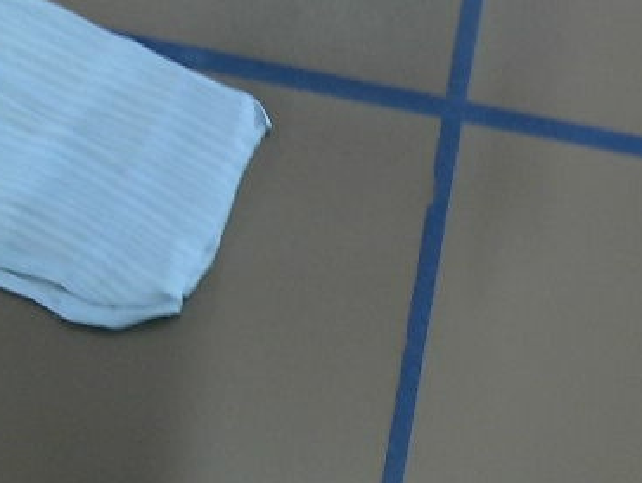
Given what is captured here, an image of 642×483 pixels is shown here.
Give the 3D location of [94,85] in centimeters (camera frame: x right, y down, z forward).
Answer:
(-10.8, -7.4, 39.3)

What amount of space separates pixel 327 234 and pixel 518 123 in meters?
0.111

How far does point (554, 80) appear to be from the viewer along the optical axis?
1.322 feet

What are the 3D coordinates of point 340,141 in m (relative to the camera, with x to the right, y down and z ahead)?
(0.010, -0.049, 0.396)

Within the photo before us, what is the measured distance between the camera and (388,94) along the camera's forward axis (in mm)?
401

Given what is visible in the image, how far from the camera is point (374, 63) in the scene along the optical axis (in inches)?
15.87

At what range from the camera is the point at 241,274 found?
385mm

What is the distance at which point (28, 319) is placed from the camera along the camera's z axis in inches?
14.86

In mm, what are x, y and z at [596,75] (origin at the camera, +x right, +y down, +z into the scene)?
(139, -84, 404)

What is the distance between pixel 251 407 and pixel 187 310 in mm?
55

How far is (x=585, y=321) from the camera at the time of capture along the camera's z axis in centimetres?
38.5

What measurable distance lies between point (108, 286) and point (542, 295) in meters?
0.207

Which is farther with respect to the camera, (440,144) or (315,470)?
(440,144)

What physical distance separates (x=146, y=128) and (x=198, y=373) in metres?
0.119

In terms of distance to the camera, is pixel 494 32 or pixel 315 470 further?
pixel 494 32

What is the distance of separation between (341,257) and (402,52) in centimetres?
10.7

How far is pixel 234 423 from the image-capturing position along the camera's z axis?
375 millimetres

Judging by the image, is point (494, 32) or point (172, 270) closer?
point (172, 270)

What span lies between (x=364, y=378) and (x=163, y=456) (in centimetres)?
10.0

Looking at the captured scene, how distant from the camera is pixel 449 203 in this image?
0.392m

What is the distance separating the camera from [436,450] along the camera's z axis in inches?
14.71
